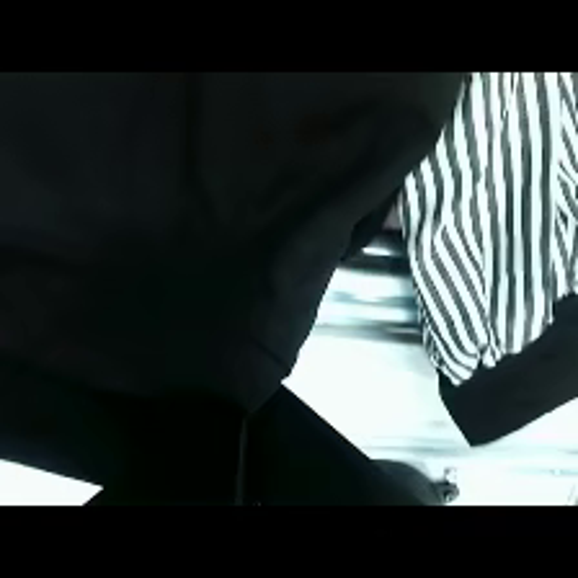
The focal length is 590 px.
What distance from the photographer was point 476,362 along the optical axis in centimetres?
33.0

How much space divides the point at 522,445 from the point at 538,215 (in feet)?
0.63

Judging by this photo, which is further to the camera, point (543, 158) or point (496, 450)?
point (496, 450)

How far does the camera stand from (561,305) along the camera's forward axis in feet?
1.17

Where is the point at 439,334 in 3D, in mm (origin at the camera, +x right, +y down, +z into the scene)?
(103, 8, 324)

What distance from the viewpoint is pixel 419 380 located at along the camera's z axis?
38.6 centimetres

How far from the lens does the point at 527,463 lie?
41.4cm

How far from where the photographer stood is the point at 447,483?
0.41 meters

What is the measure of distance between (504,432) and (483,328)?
84mm

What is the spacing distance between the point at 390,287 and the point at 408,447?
0.12 metres

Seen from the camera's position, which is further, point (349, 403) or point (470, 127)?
point (349, 403)

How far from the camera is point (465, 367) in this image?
332 mm

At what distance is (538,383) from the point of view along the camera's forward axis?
1.167 feet

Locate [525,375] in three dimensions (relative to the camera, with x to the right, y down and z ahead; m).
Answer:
(0.164, 0.034, 0.355)

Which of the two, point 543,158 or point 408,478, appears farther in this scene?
point 408,478

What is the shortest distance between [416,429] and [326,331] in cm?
9.9

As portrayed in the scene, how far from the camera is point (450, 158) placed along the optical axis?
0.926ft

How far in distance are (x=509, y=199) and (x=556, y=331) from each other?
0.11m

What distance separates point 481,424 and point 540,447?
0.265 ft

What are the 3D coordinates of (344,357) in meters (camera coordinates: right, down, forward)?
(0.059, 0.024, 0.376)

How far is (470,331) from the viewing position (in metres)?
0.32
